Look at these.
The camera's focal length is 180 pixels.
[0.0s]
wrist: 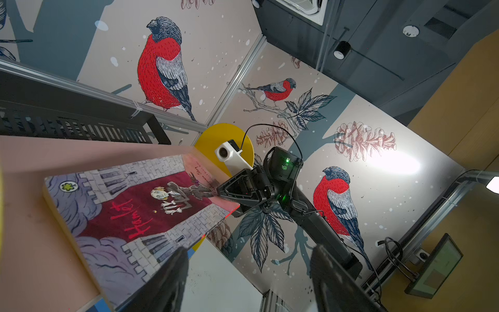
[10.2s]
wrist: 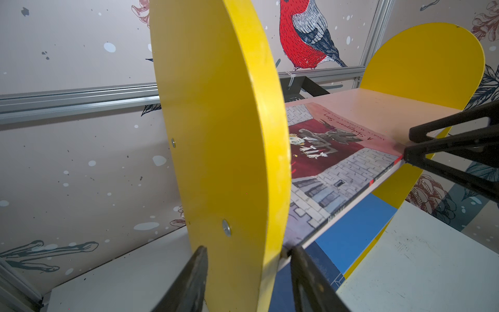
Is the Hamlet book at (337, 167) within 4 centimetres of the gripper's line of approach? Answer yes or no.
No.

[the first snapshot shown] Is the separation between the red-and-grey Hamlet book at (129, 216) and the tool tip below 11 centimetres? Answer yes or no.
No.

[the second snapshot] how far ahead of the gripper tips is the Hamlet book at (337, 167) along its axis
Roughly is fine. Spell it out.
Seven centimetres.

